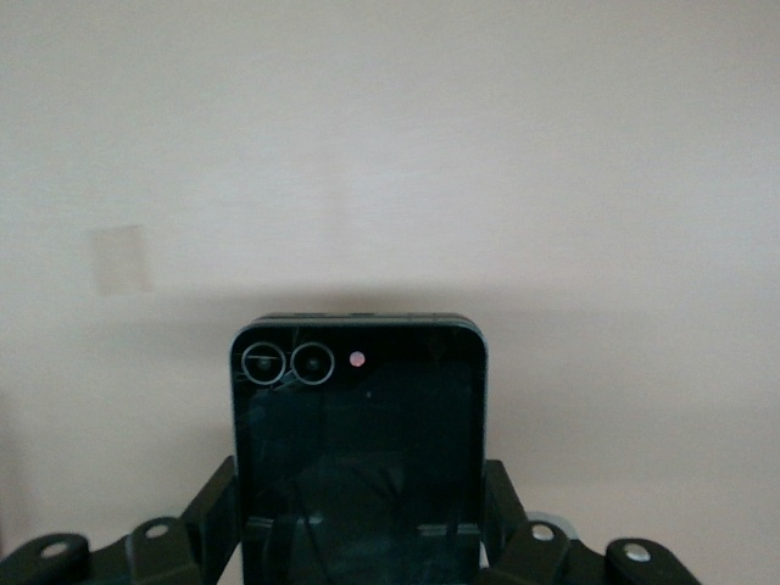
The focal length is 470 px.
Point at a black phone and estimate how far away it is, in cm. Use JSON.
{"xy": [358, 407], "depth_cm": 13.1}
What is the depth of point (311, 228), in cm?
21.6
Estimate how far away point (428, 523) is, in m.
0.135
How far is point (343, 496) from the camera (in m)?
0.133
